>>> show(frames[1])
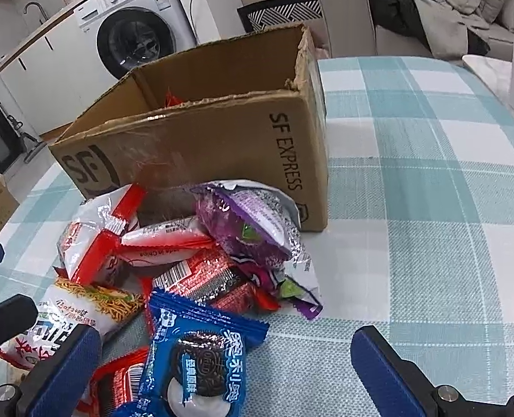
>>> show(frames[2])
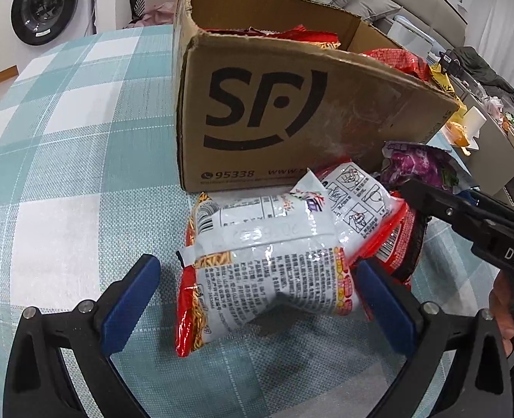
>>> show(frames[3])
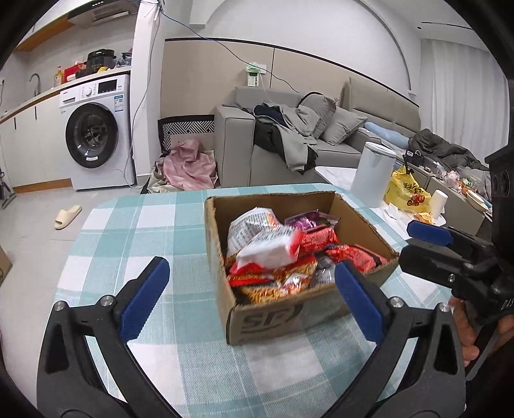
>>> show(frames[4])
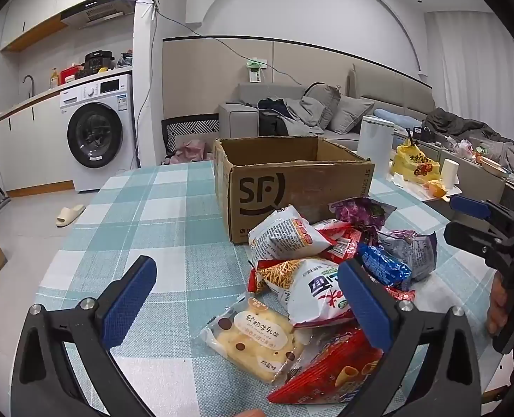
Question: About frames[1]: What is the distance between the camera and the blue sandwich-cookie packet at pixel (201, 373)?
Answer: 13.1 cm.

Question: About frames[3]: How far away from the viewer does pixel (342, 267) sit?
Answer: 9.5 cm.

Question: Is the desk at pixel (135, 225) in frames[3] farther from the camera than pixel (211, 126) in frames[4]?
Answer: No.

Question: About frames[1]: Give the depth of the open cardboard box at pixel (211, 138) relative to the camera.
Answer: 18.3 cm.

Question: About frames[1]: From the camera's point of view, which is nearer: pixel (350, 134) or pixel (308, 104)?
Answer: Pixel (308, 104).

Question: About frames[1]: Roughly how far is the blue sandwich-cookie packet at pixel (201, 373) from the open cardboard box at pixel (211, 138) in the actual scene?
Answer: 13.3 cm.

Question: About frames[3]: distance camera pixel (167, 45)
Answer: 142.0 cm.

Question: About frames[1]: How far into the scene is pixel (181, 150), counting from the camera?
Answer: 19.6 cm.

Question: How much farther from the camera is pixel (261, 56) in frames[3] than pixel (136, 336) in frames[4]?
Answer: 153.1 cm.

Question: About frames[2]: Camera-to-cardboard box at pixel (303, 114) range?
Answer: 12.6 cm.

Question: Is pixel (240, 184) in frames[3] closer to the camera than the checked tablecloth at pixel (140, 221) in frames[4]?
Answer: No.

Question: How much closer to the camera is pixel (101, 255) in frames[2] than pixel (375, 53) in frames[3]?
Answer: 171.2 cm.

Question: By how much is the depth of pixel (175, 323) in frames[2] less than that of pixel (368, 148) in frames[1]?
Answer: 16.0 cm.

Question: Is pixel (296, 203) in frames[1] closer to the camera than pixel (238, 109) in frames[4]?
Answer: Yes.

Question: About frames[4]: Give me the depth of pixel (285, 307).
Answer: 22.0 cm.

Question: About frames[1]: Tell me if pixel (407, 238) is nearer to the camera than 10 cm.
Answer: No.

